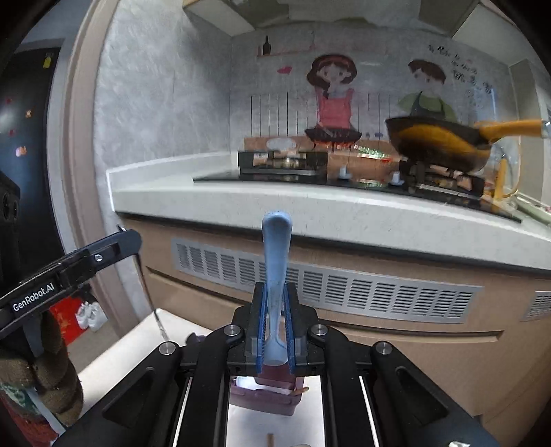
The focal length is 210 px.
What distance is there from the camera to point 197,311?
463 millimetres

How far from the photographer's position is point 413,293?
0.257 meters

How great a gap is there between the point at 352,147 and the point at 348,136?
0.046 meters

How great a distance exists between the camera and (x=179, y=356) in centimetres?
6.7

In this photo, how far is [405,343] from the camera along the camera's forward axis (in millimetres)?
290

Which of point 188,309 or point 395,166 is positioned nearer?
point 188,309

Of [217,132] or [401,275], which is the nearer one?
[401,275]

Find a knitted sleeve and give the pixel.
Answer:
(52, 378)

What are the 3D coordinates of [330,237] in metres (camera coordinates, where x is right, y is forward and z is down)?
(0.069, 0.255, 0.005)

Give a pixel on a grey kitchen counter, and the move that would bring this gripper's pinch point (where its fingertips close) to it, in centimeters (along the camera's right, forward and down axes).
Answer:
[310, 206], offset (4.3, 12.2, -6.8)

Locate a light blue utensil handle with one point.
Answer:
(276, 241)

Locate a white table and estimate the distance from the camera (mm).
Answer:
(131,347), 355 mm

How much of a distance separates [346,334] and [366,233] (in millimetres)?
205

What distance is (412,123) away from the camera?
12.97 inches

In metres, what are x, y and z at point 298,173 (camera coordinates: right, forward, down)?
(0.060, 0.504, -0.147)

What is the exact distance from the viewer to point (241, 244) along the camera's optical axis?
34.0cm

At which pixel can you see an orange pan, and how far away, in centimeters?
(437,144), 30.8 centimeters

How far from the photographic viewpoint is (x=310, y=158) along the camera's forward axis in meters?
0.524

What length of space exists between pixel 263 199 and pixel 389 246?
0.170 metres

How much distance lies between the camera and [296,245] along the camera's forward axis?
306 mm

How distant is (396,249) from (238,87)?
923 mm

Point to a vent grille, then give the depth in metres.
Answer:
(344,285), 0.296 metres

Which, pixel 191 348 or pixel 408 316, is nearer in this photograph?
pixel 191 348
